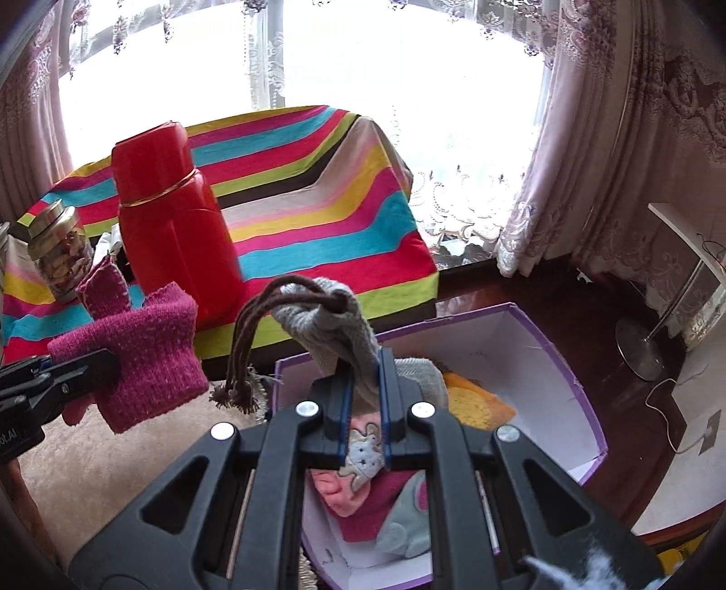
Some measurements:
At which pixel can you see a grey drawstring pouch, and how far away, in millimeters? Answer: (329, 316), 94 mm
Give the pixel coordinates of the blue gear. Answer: Not in the image.
